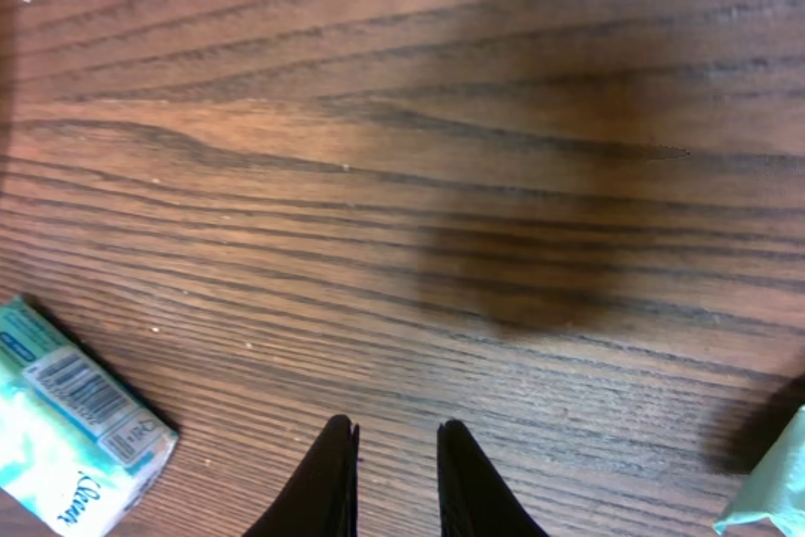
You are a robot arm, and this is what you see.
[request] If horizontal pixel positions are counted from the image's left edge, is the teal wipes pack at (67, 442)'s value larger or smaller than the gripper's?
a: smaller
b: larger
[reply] a: smaller
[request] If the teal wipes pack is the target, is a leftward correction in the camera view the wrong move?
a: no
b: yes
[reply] a: no
